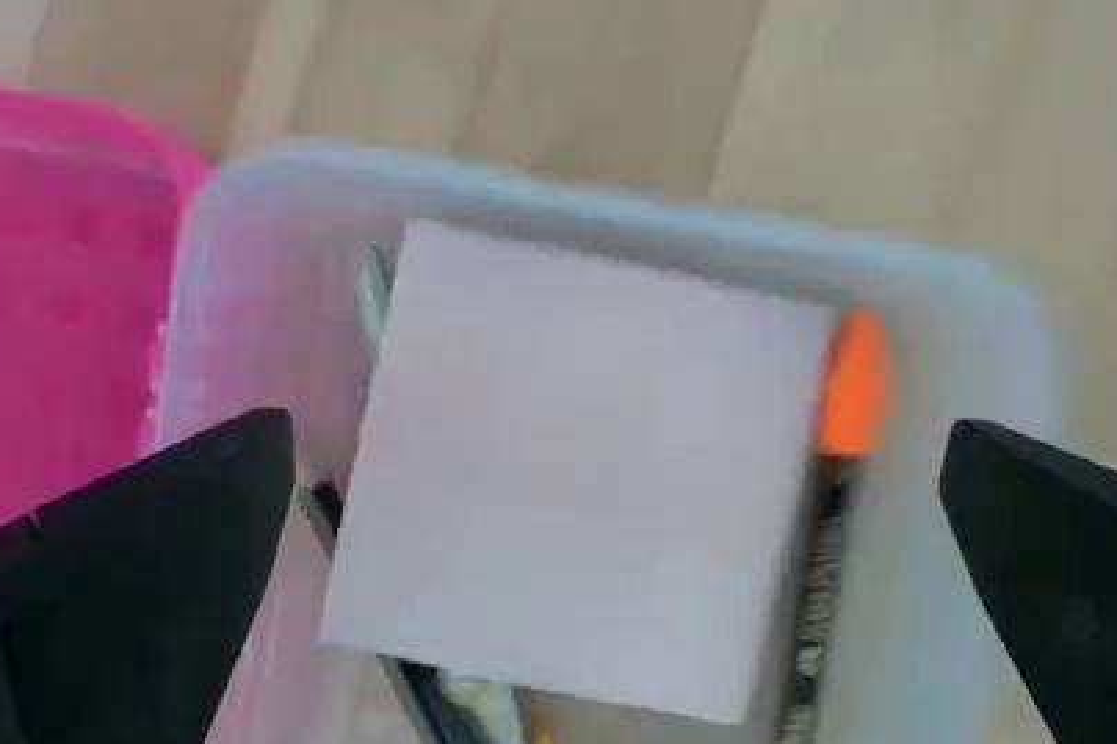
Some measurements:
Which direction, right or left, must x grow across the image so that the orange-tipped pen at pixel (855, 385) gets a smaller x than the pale square notepad at pixel (587, 463)?

Left.

Which border of the image, left or right, is farther from the orange-tipped pen at pixel (855, 385)?

Left.

